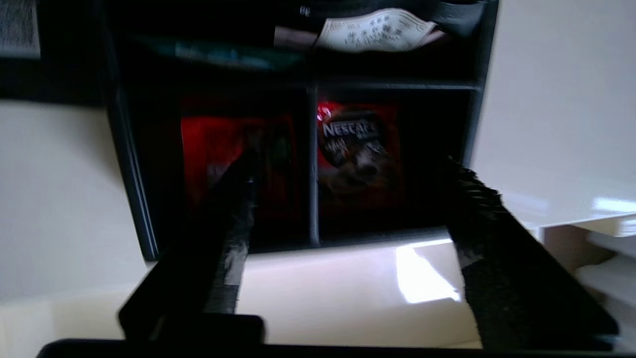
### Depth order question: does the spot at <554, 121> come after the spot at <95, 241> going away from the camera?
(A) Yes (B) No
A

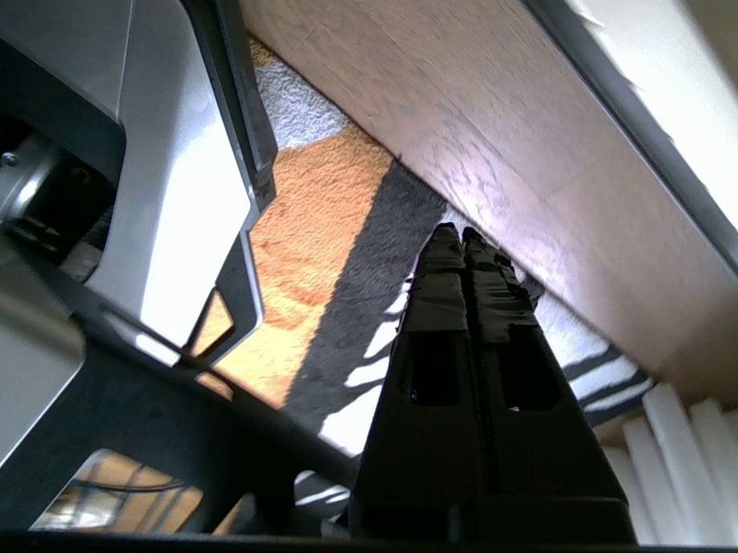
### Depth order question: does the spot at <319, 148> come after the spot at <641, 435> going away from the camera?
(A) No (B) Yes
A

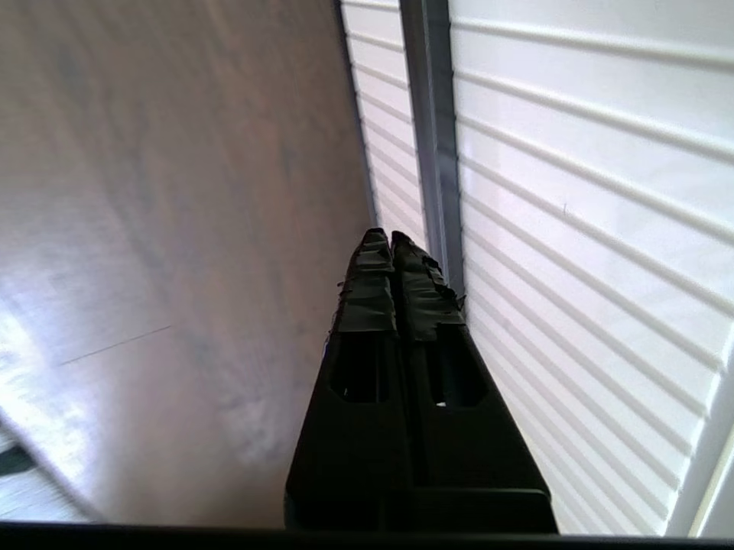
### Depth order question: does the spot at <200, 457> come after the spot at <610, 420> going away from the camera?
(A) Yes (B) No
A

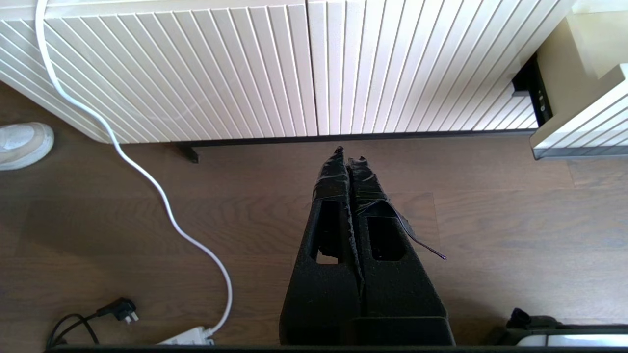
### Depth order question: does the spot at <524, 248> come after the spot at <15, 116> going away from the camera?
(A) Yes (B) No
B

